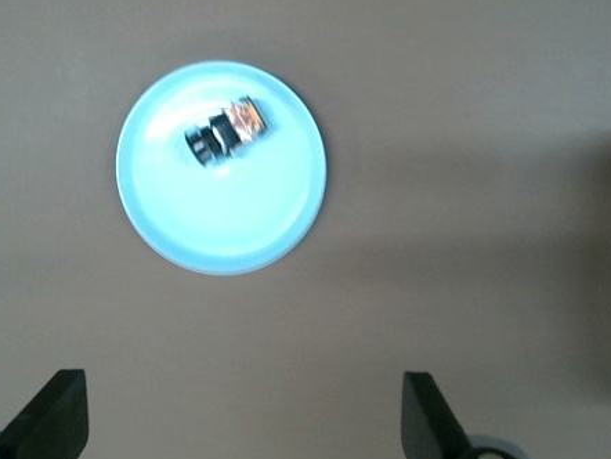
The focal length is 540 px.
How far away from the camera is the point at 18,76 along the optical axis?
1.518 ft

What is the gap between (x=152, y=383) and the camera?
51.6 centimetres

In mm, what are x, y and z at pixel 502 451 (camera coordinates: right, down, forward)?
(40, 45, 113)

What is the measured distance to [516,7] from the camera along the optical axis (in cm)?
45.7

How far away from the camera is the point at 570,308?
0.506m

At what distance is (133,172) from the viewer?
1.540ft

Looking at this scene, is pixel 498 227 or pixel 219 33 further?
pixel 498 227

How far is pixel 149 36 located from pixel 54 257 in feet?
0.732

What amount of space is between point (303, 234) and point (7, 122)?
0.289m

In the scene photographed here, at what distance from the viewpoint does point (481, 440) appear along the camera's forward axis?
528 millimetres

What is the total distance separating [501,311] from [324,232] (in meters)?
0.179

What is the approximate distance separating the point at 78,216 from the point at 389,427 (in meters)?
0.355

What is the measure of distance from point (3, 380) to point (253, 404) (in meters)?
0.246

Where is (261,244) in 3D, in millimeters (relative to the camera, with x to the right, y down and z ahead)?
(-40, 13, 486)

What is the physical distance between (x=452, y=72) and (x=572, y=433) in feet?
1.170

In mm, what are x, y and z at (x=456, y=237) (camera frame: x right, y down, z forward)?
(136, 6, 493)

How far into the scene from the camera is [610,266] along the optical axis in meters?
0.499

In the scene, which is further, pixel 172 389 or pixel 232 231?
pixel 172 389

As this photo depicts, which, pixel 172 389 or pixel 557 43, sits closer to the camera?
pixel 557 43

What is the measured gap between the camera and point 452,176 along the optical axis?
1.585 feet

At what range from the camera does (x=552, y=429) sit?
1.728 ft
